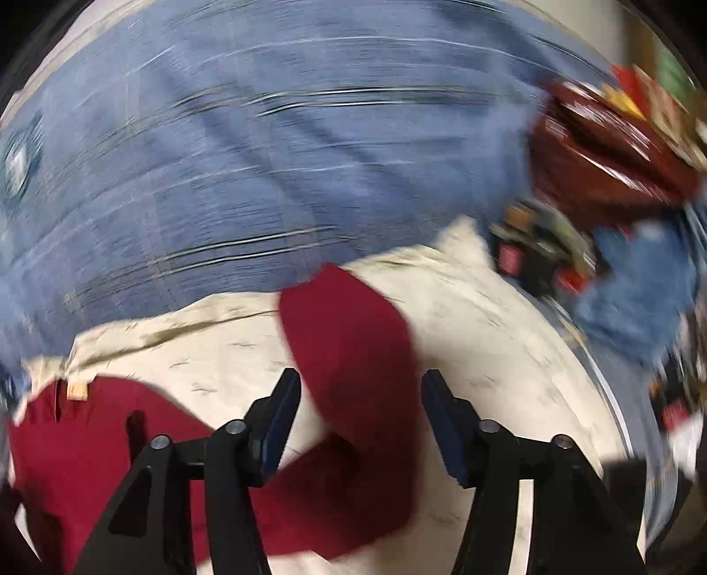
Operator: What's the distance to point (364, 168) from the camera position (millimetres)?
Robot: 257 millimetres
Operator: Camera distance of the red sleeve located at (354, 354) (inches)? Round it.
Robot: 9 inches
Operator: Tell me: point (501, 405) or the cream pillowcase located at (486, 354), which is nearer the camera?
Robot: point (501, 405)
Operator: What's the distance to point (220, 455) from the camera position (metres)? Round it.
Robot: 0.06 metres
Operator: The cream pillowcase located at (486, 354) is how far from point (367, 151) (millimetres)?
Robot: 228 millimetres
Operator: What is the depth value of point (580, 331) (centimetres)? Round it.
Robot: 23 centimetres
